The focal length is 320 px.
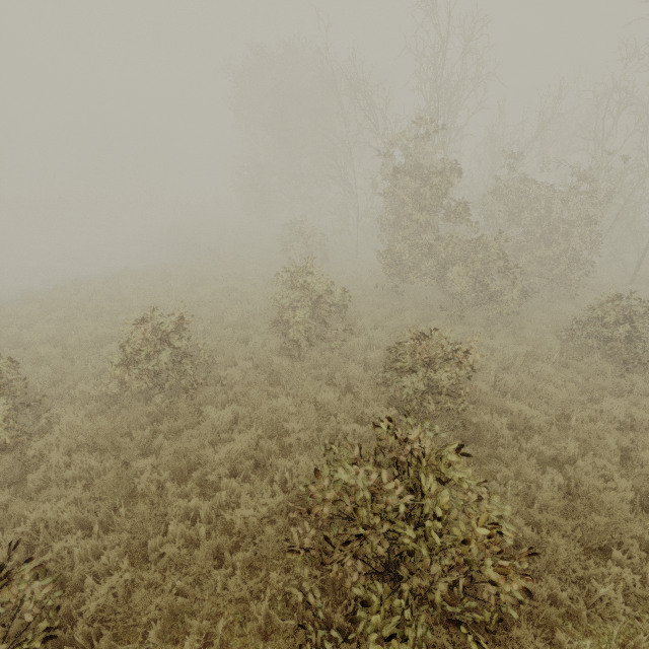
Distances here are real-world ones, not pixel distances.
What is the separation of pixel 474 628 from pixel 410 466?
2.20m

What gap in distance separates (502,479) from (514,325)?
7.07 meters

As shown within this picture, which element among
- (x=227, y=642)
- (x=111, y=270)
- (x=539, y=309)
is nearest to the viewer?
(x=227, y=642)

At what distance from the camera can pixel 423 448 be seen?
322 centimetres

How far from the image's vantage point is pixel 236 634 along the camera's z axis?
378cm

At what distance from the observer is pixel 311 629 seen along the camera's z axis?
348 centimetres

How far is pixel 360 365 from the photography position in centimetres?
840

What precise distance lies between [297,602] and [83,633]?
2.38 metres

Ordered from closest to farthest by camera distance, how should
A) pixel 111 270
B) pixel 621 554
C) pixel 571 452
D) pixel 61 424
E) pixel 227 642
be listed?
pixel 227 642 → pixel 621 554 → pixel 571 452 → pixel 61 424 → pixel 111 270

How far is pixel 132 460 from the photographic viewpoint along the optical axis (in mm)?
6020

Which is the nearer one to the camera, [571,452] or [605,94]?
[571,452]

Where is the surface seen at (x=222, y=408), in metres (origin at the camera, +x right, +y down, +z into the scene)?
(-2.37, 1.94, 7.53)

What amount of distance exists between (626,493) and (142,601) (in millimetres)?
6805

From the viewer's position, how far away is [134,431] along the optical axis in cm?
639

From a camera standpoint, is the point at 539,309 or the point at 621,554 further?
the point at 539,309

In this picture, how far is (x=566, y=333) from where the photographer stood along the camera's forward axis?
32.2 feet

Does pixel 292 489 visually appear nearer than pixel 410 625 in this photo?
No

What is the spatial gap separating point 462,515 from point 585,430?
5253 mm

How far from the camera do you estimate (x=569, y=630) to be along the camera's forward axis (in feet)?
12.6

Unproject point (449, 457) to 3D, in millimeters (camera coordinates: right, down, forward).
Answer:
(1165, 1241, 3020)

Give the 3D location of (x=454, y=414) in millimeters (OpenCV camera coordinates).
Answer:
(2472, 1703, 6156)

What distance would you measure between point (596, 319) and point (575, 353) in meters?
1.08
